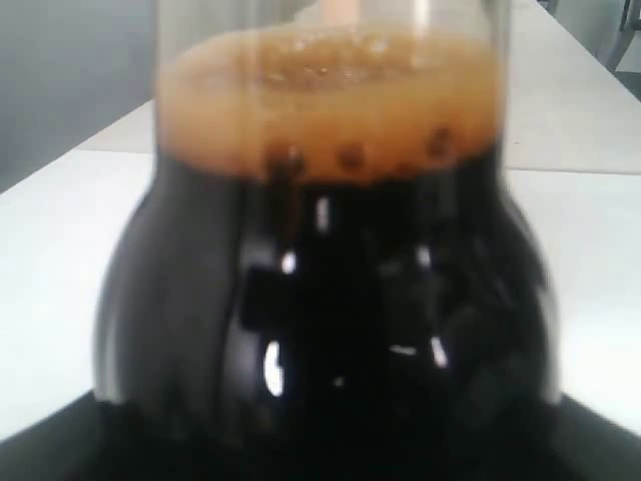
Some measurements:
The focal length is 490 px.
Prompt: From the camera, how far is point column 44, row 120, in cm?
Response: 92.2 cm.

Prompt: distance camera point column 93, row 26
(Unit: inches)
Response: 39.9 in.

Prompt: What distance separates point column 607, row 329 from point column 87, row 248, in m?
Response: 0.390 m.

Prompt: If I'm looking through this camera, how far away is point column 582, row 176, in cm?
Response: 47.3 cm.

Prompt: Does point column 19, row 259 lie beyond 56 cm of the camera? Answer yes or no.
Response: No.

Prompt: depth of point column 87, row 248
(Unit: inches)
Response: 16.5 in.

